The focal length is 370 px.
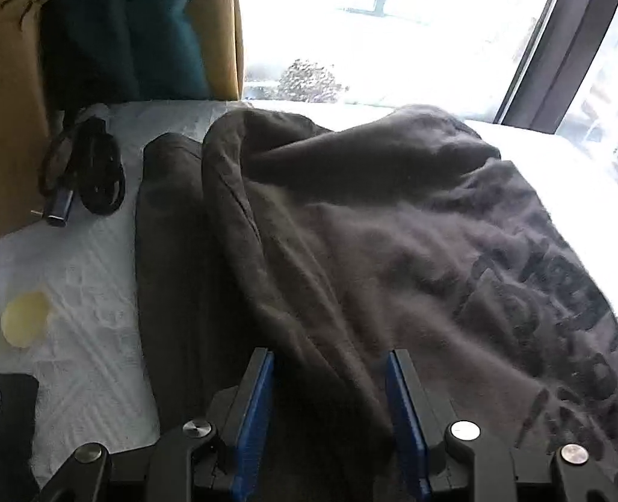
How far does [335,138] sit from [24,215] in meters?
0.204

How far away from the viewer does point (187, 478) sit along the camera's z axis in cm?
6.1

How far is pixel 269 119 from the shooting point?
201 millimetres

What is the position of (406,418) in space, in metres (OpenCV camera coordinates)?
(0.024, 0.041, 0.083)

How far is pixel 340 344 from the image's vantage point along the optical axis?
125 millimetres

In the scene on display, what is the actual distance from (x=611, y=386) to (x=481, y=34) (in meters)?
2.139

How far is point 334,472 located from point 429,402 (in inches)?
1.89

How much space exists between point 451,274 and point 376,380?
6.6cm

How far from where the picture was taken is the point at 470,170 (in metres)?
0.215

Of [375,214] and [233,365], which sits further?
[375,214]

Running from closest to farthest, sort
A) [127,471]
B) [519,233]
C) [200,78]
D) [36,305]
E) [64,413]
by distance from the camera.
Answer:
1. [127,471]
2. [64,413]
3. [36,305]
4. [519,233]
5. [200,78]

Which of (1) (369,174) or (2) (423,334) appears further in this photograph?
(1) (369,174)

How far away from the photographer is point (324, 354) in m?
0.122

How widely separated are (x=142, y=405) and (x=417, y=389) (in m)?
0.115

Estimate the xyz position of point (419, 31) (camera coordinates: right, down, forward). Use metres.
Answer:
(0.543, -1.126, 1.582)

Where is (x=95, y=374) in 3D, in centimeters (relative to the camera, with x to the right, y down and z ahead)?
(-9.8, 5.4, 14.0)

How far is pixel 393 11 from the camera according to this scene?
1551 millimetres

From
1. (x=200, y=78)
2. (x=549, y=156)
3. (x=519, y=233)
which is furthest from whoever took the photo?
(x=549, y=156)

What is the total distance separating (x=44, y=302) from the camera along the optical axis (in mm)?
156

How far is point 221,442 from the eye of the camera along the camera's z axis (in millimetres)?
75

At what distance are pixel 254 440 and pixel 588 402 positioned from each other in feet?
0.510

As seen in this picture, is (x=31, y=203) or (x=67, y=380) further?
(x=31, y=203)

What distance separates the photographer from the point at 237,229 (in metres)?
0.149
